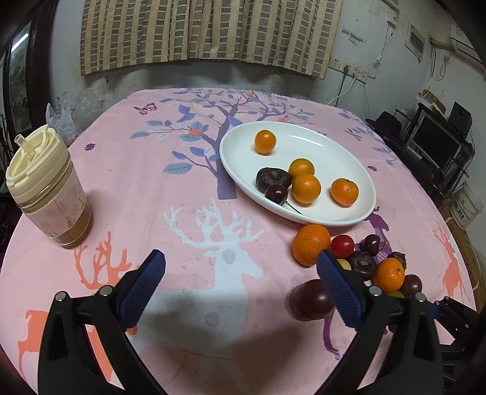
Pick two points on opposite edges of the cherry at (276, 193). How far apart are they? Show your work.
Physical span ≈ 2.5 cm
Edges: (267, 188), (286, 198)
Apparent span = sqrt((286 - 267)^2 + (198 - 188)^2) = 21 px
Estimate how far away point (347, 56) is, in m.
0.78
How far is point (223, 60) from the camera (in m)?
0.82
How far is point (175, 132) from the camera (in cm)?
32.8
